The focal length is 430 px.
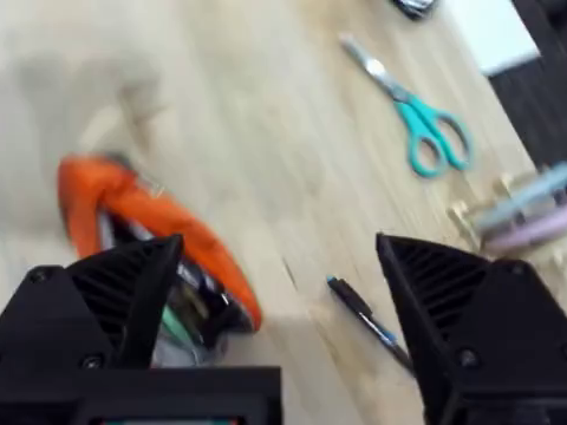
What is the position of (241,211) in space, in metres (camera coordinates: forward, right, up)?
(0.453, -0.044, 0.001)

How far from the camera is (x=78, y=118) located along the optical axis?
440mm

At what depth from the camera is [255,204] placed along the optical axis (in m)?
0.457

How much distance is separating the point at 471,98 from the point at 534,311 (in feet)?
1.452

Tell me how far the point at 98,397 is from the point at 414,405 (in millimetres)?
414

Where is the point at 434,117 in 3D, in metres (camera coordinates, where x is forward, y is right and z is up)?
(0.502, 0.174, 0.110)

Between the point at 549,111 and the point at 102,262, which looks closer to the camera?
the point at 102,262

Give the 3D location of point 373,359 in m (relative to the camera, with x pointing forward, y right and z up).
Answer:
(0.450, 0.093, -0.152)

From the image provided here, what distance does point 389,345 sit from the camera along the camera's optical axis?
450mm

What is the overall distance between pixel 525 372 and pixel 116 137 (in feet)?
1.379

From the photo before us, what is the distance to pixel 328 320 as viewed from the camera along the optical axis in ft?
1.474

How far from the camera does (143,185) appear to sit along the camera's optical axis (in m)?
0.374

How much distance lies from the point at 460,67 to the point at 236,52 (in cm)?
27.2

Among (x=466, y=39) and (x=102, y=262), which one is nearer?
(x=102, y=262)

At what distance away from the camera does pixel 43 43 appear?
1.463 feet

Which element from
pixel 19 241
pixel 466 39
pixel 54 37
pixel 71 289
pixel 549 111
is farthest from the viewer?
pixel 549 111

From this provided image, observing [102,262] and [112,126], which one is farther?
[112,126]

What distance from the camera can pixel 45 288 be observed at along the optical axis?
0.156m

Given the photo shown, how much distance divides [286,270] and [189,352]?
127 mm

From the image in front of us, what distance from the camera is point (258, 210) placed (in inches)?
17.98

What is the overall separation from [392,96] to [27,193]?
405 mm

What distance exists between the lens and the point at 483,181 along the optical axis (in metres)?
0.507

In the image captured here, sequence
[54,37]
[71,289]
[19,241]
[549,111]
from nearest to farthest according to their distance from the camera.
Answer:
[71,289] < [19,241] < [54,37] < [549,111]
